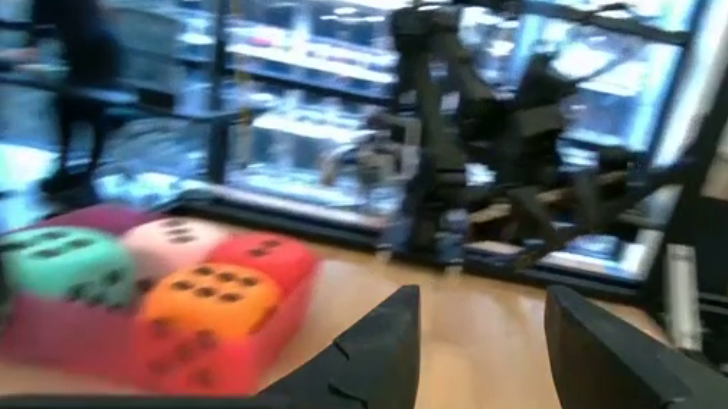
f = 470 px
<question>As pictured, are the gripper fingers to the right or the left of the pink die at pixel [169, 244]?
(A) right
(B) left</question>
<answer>(A) right</answer>
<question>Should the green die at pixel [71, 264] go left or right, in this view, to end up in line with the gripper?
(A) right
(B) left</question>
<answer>(A) right</answer>
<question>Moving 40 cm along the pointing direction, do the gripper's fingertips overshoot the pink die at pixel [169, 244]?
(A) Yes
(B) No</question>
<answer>(A) Yes</answer>
